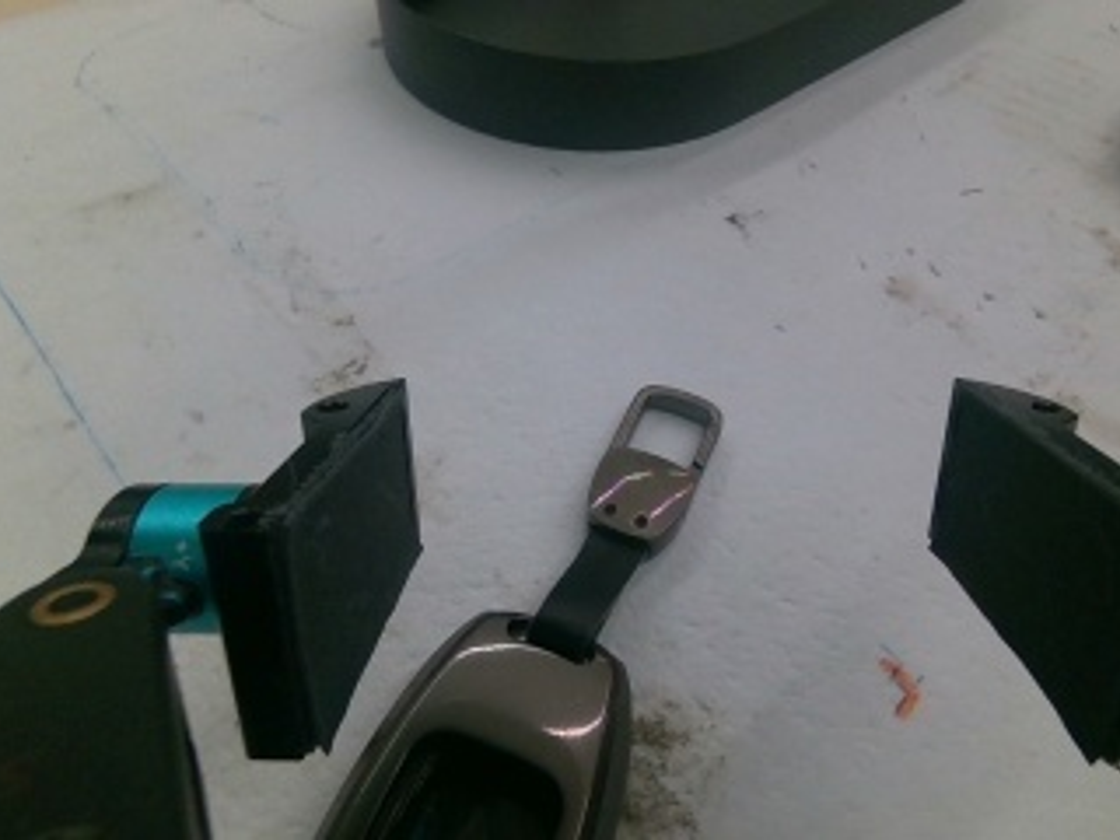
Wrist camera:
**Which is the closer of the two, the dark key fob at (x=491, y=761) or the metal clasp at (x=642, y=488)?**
the dark key fob

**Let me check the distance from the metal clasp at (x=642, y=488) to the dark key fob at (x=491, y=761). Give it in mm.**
roughly 61 mm

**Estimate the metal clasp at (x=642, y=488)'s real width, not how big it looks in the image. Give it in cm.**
roughly 2.0 cm

